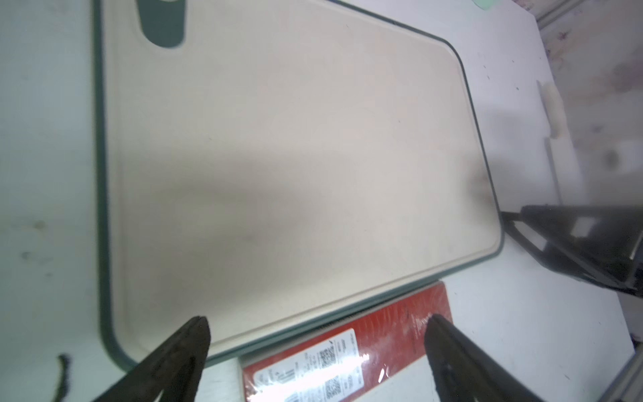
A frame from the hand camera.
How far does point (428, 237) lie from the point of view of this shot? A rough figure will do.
About 9 in.
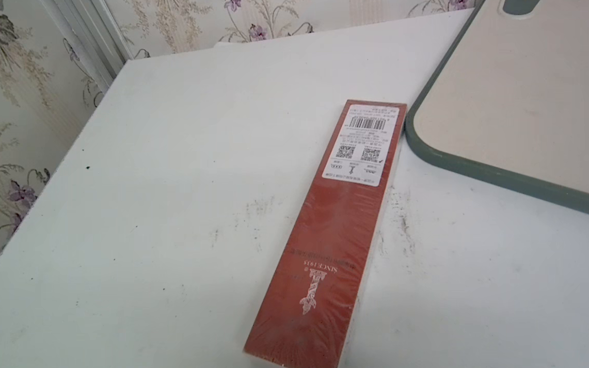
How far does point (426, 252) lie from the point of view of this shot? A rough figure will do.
About 8 in.
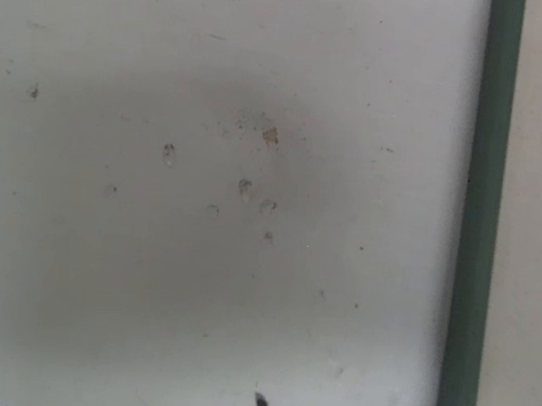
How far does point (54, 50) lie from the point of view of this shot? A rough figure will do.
About 5 in.
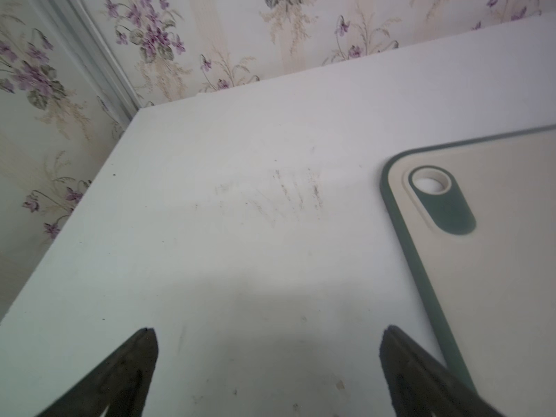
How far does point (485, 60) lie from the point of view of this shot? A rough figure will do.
About 12 in.
